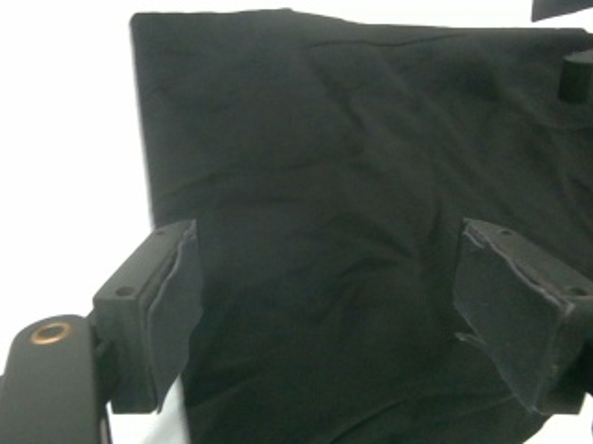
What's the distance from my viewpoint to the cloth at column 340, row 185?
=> Somewhere near 19.0cm.
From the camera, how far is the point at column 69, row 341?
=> About 6.2cm.
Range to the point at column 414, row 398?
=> Roughly 16.3cm.
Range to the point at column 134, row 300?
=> That's 6.5cm.
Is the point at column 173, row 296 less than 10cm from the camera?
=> Yes
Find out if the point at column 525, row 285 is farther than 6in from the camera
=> No
